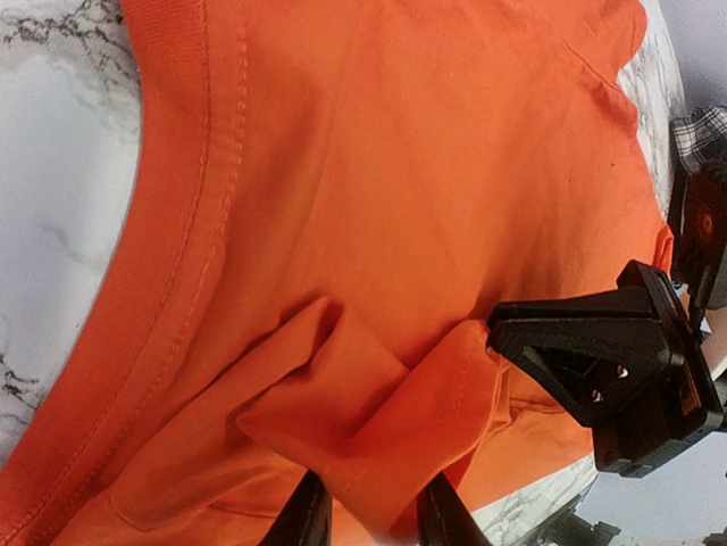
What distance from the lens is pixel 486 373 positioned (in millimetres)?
138

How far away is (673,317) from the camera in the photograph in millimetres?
144

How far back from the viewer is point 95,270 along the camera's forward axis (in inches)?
3.19

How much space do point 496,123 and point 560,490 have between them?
0.52 m

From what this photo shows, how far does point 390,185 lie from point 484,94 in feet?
0.21

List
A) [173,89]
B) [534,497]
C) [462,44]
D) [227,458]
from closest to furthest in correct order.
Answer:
[173,89] → [227,458] → [462,44] → [534,497]

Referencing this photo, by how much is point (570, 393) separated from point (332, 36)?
182mm

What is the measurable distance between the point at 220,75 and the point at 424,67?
75mm

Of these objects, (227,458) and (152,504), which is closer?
(152,504)

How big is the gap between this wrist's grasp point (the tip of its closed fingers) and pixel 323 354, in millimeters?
40

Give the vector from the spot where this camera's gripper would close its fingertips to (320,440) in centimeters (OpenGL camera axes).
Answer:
(-1.6, 0.4, -1.6)

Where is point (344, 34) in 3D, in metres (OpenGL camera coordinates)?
(-0.008, 0.072, -0.096)

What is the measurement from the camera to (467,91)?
0.447ft

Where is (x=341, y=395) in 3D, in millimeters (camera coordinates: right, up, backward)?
(-10, -37, -122)

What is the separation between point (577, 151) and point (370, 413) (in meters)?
0.19

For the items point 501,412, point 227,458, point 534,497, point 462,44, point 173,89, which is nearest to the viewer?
point 173,89

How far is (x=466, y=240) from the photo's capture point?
0.16 metres

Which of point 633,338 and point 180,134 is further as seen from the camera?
point 633,338

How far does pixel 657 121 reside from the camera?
12.65 inches

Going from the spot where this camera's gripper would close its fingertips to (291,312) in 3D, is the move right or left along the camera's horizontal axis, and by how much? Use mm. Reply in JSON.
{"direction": "left", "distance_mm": 25}

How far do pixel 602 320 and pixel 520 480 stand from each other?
0.21 m

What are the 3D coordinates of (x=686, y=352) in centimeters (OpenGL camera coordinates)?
(14.5, -3.3, -13.3)

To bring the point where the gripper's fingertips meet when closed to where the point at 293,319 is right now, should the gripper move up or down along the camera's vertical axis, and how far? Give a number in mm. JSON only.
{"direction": "up", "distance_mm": 42}

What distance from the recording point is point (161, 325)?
9.0 cm

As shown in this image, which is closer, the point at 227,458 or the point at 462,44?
the point at 227,458

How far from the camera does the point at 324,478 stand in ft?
0.28

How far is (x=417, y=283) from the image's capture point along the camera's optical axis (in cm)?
14.5
